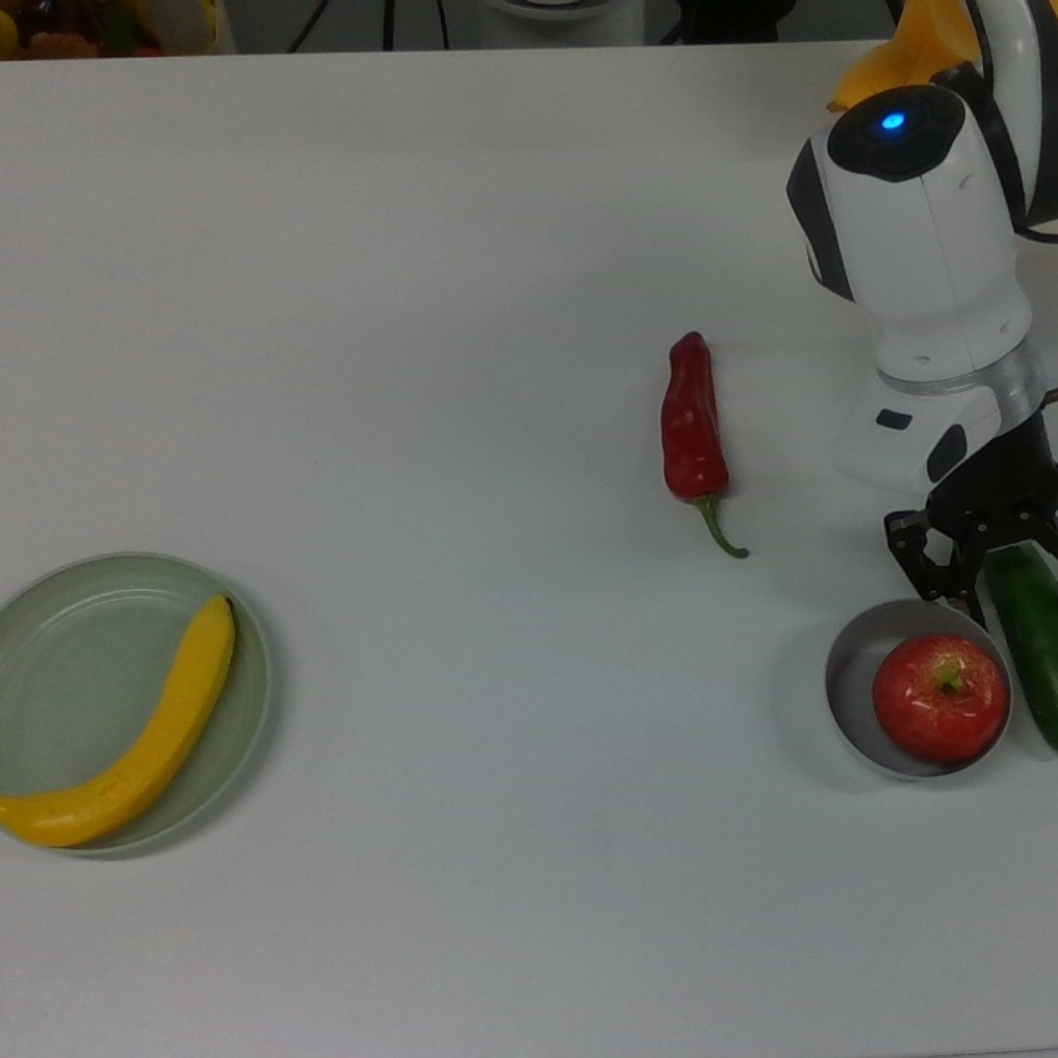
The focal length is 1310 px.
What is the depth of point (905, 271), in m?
0.66
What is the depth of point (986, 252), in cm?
65.6
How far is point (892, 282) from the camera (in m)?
0.67
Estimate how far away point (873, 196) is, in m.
0.64
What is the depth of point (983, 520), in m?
0.79
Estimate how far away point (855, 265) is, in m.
0.68
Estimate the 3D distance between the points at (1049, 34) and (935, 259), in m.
0.16
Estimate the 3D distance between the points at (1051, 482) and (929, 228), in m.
0.21
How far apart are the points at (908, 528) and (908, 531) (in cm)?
0.2
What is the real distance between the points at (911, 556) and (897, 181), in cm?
26.4
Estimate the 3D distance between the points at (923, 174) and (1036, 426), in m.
0.18
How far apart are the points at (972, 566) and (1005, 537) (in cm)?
2.7
